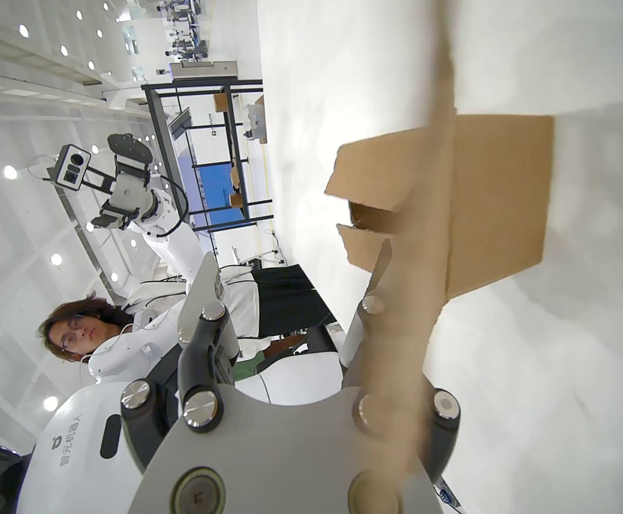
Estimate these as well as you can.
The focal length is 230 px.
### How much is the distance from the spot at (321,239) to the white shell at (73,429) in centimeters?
50.5 centimetres

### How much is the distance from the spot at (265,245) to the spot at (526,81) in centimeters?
405.9 centimetres

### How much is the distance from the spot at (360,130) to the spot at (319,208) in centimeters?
18.3 centimetres

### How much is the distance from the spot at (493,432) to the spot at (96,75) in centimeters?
688.8 centimetres

